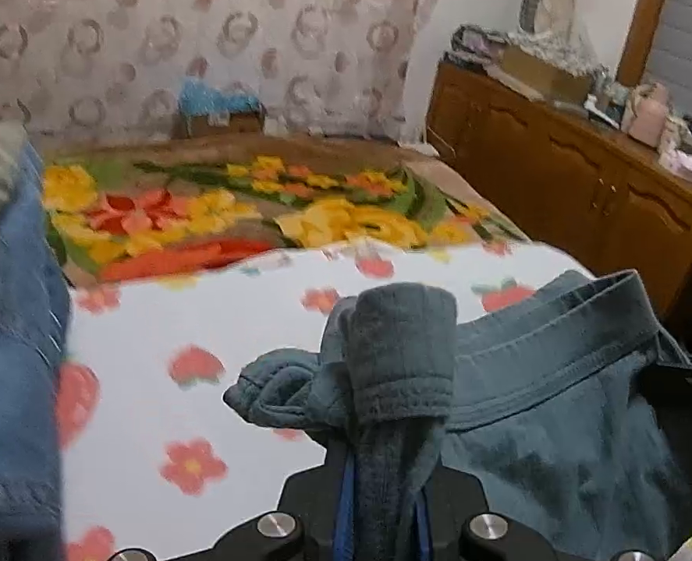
Prompt: camera distance: the spot at pixel column 601, row 213 less than the spot at pixel column 555, row 312?
Response: no

Prompt: Nearer to camera: the spot at pixel column 427, row 67, or the spot at pixel column 86, row 539?
Response: the spot at pixel column 86, row 539

Prompt: How far off is the spot at pixel column 390, row 344 from whoever took this picture?
Response: 9 centimeters

Prompt: How far does the camera sit from the spot at pixel column 351, row 1?
Response: 182 centimeters

